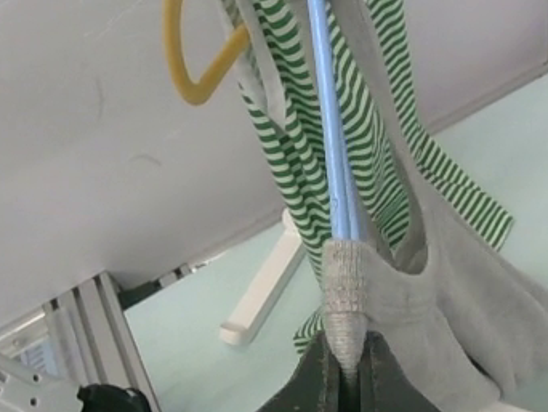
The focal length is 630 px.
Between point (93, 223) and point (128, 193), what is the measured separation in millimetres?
57

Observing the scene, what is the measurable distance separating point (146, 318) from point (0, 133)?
0.821ft

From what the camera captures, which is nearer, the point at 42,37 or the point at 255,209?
the point at 42,37

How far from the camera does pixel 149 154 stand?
0.771 m

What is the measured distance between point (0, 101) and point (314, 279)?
370 mm

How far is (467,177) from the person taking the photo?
0.739m

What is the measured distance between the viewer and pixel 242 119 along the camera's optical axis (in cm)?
79.2

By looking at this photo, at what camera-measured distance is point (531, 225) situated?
0.671 metres

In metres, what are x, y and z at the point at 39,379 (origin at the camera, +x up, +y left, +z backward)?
(-0.130, 0.175, -0.483)

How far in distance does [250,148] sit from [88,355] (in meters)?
0.316

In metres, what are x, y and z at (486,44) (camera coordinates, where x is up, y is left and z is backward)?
(0.227, -0.298, -0.872)

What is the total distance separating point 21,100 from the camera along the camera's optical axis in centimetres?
68.5

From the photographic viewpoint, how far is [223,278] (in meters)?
0.761

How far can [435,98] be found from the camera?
88.8 centimetres

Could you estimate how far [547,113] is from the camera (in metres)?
0.793

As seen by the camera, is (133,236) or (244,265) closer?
(244,265)

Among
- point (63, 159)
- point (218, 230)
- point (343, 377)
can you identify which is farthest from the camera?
point (218, 230)

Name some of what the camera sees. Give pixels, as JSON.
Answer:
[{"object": "yellow hanger", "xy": [173, 13]}]
